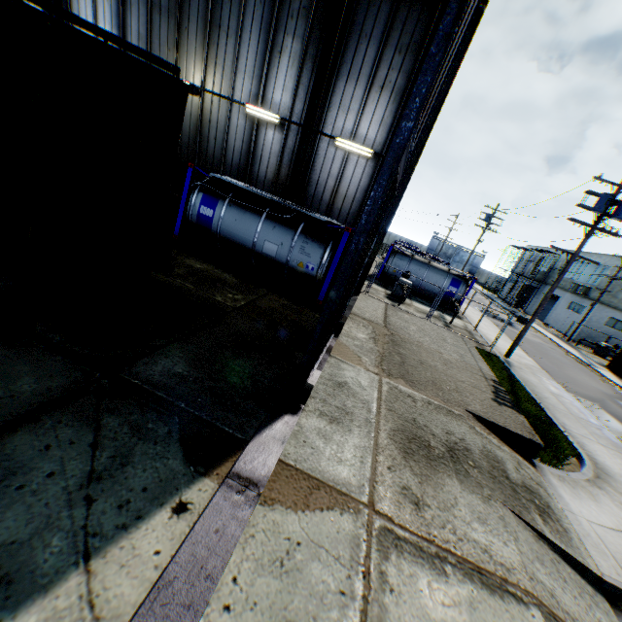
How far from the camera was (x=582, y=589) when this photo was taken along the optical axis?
16.3ft

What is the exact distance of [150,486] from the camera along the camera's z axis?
3.52 m

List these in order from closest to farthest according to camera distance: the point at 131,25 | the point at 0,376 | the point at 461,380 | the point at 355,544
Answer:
the point at 355,544 → the point at 0,376 → the point at 461,380 → the point at 131,25

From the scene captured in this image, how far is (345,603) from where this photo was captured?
10.4 ft

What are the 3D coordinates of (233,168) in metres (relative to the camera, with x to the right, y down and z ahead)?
(-3.77, -6.95, 15.17)

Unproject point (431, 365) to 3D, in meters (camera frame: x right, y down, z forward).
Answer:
(3.96, 1.81, 10.27)

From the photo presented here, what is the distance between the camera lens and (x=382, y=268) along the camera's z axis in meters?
25.0

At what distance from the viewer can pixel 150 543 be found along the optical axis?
9.92ft

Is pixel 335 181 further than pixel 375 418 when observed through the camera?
Yes

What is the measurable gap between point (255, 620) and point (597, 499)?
9.02m

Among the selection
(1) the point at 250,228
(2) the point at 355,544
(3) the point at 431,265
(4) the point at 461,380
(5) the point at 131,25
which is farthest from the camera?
(3) the point at 431,265

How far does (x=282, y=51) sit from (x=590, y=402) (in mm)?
21705

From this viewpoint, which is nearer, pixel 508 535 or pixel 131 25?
pixel 508 535

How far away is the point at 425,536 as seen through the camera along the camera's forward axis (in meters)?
4.22

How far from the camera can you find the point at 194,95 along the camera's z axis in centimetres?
1423

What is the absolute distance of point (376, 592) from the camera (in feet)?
11.0

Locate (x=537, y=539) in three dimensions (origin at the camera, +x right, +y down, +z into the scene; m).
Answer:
(3.85, 3.88, 5.28)

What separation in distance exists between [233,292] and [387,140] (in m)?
8.76

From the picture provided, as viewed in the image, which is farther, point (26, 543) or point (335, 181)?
point (335, 181)

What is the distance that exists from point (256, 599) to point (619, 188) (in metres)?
20.0

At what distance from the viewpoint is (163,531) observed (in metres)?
3.16

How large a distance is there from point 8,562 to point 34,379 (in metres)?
2.41

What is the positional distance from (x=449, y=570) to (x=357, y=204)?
13.0m
